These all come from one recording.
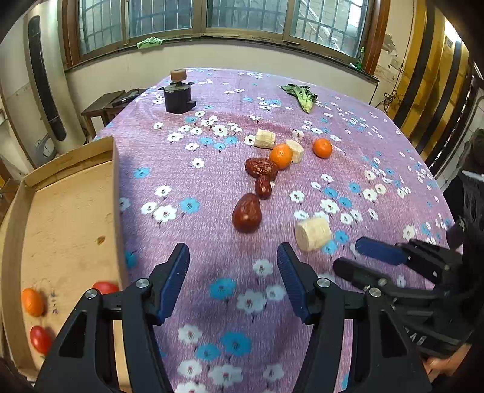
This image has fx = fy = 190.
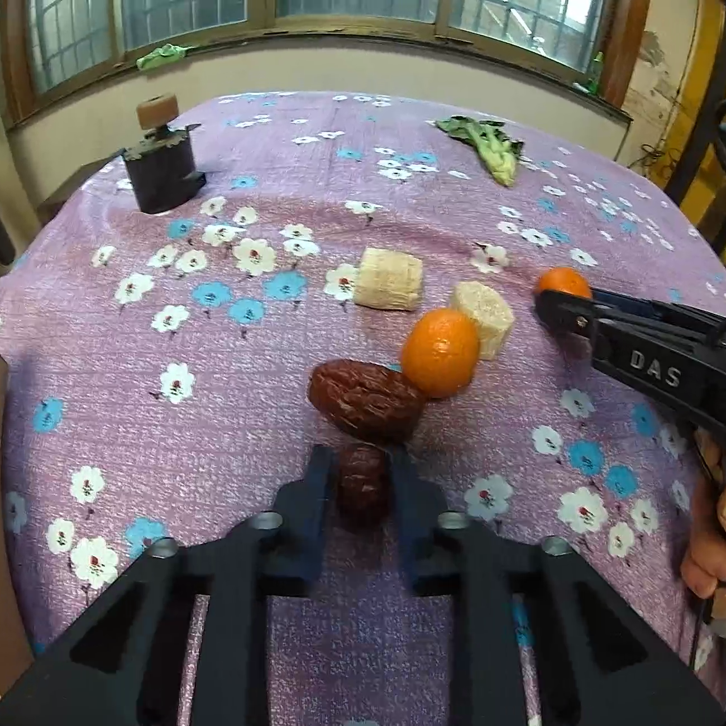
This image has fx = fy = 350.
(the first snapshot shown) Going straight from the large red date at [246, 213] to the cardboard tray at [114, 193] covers 137 mm.
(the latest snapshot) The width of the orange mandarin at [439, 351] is 30 mm.
